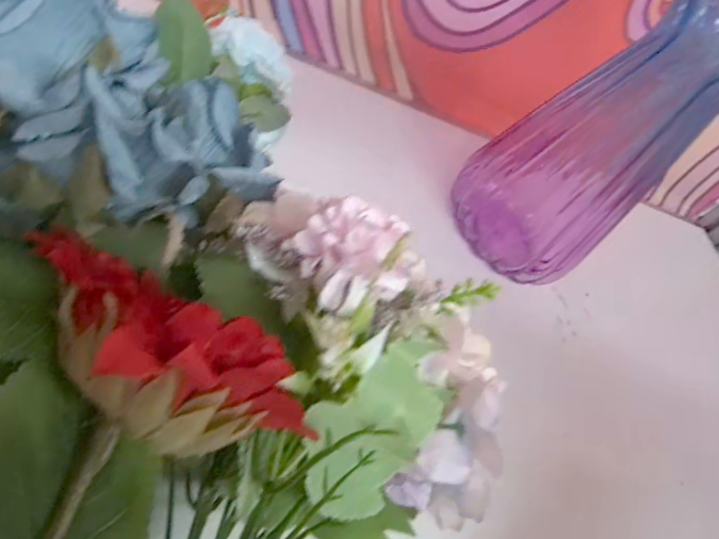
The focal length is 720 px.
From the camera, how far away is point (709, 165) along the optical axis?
827mm

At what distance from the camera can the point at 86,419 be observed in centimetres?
21.3

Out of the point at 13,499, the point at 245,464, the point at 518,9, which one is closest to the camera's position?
the point at 13,499

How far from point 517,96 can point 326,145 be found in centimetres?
25.3

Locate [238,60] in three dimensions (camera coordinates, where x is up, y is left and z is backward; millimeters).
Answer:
(113, 72, -399)

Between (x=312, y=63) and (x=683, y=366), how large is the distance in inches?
15.10

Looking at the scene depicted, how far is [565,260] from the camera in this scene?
55.1 cm

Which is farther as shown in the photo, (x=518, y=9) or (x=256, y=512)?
(x=518, y=9)

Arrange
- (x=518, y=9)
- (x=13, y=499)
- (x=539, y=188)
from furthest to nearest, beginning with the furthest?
(x=518, y=9)
(x=539, y=188)
(x=13, y=499)

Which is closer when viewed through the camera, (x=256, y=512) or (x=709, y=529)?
(x=256, y=512)

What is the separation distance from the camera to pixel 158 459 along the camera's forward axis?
23.7 cm

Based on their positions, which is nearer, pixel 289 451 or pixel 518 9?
pixel 289 451

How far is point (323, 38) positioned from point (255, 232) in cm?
39.3

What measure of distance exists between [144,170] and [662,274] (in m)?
0.61

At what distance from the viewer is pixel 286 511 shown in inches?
10.73

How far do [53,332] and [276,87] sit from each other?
9.78 inches

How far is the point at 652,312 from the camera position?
2.194 ft

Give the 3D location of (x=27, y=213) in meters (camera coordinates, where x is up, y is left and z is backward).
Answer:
(0.018, 0.113, -0.224)

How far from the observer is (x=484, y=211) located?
53.8cm

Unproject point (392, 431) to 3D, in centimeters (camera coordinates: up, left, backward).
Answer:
(-4.6, -0.8, -22.9)

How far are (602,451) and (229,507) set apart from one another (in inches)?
12.72

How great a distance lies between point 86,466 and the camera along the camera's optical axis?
205 mm

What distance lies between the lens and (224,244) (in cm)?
26.5
